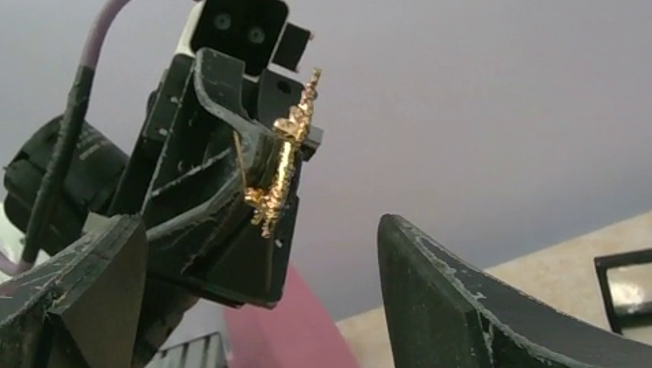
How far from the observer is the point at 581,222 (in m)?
0.77

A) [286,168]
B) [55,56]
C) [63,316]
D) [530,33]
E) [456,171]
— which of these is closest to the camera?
[63,316]

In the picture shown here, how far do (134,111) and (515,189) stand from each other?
464 millimetres

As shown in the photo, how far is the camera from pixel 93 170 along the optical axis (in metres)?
0.29

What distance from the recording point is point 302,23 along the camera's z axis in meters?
0.65

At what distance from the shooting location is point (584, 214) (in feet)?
2.50

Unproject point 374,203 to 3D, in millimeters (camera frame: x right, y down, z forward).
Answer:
(57, 22, 729)

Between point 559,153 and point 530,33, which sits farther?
point 559,153

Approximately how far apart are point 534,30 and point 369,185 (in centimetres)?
25.8

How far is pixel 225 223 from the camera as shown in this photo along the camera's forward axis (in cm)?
18.7

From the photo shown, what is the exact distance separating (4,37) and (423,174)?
0.51m

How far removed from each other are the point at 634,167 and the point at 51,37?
2.311ft

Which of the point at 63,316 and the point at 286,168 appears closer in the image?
the point at 63,316

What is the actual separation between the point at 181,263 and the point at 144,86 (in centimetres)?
49.4

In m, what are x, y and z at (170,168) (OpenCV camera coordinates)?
(-0.059, -0.006, 0.222)

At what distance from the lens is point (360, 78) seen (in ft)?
2.23

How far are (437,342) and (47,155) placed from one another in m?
0.25

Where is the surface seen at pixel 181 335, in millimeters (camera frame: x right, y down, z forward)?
(-189, 196, 767)

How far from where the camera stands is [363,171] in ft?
2.35

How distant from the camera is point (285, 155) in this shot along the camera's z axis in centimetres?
14.4

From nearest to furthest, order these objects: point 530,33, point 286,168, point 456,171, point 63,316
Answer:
point 63,316 < point 286,168 < point 530,33 < point 456,171

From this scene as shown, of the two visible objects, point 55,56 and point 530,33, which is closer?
point 55,56

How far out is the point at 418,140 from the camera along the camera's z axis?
71.0 centimetres
